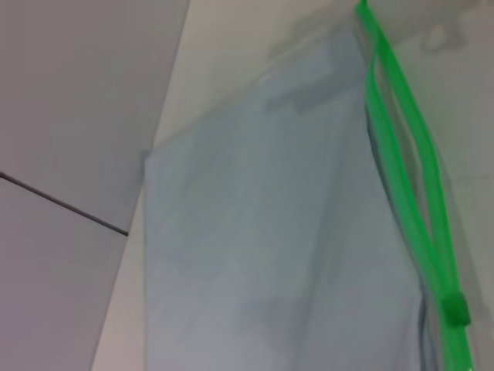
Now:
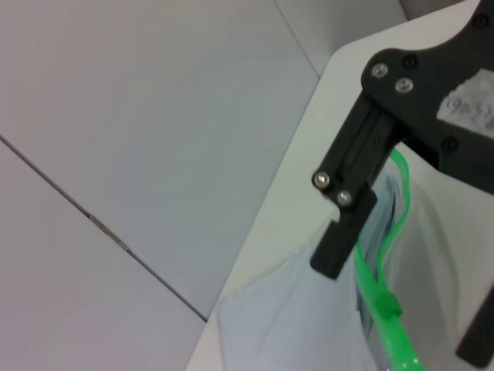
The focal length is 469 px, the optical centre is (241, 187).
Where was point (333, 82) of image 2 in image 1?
out of view
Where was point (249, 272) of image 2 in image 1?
[164, 172]
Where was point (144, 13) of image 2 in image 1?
out of view
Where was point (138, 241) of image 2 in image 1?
[12, 162]
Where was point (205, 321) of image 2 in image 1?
[127, 234]
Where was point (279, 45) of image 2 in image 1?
out of view
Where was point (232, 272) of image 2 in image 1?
[146, 176]
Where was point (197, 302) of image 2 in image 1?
[111, 217]
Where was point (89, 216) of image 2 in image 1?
out of view
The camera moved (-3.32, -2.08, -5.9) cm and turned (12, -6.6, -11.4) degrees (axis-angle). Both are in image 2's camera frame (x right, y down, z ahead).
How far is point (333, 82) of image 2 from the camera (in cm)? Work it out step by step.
In image 1: out of view, so can't triangulate
Estimated depth ≈ 64.8 cm
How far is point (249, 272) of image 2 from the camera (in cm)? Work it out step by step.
In image 1: (164, 172)
Lens distortion: small
Without the rotation = (164, 172) rotated by (-12, 6.6, 11.4) degrees = (213, 260)
Parallax in x = 213 - 249 = -36 px
Pixels from centre = 213 - 241 = -28 px
Depth = (focal length * move right - pixels from centre * move ahead) / parallax = (469 * (-3.32) - (-28) * (-5.9)) / (-36) = (-1557.08 - 165.2) / (-36) = -1722.28 / (-36) = 47.8 cm
